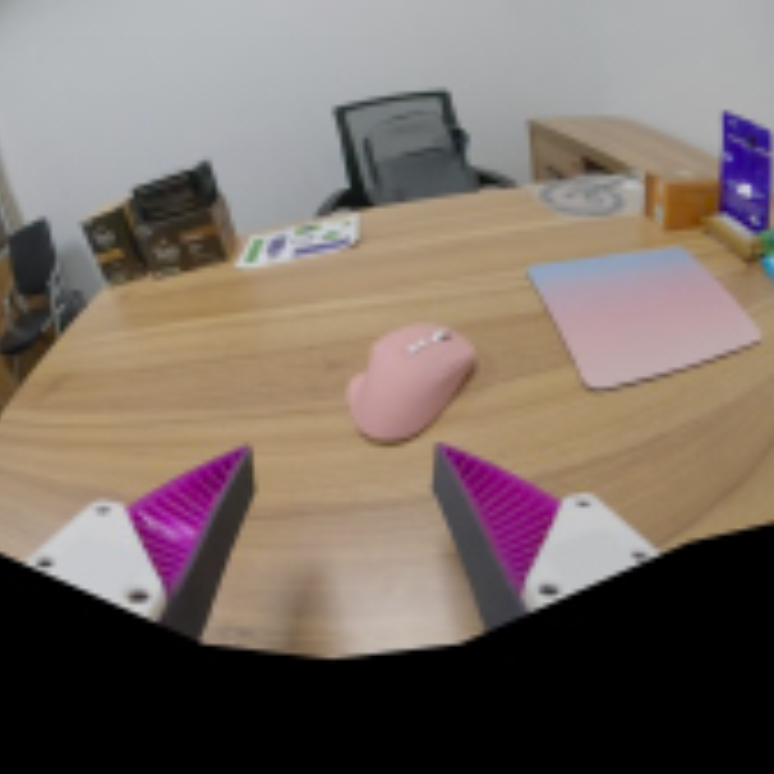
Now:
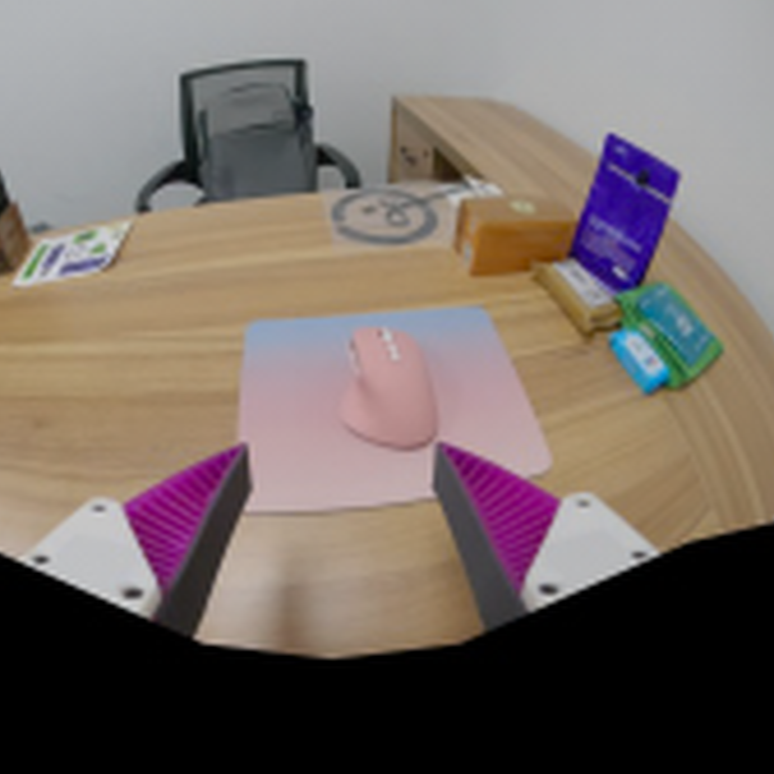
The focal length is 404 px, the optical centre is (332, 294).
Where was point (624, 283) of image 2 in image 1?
[758, 227]
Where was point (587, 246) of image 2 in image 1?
[729, 203]
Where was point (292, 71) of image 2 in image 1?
[438, 102]
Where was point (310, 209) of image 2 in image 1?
[523, 196]
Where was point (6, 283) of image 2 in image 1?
[224, 268]
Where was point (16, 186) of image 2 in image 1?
hidden
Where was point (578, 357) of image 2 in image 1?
[748, 275]
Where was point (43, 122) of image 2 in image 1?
[182, 161]
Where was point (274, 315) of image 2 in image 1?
[541, 262]
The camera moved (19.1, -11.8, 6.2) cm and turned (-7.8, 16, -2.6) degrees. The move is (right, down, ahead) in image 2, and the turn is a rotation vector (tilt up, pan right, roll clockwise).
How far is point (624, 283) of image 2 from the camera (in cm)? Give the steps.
In image 1: (758, 227)
Lens distortion: too large to triangulate
Depth by eye ~ 42.6 cm
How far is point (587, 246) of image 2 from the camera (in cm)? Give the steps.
In image 1: (729, 203)
Lens distortion: too large to triangulate
Depth by eye ~ 46.8 cm
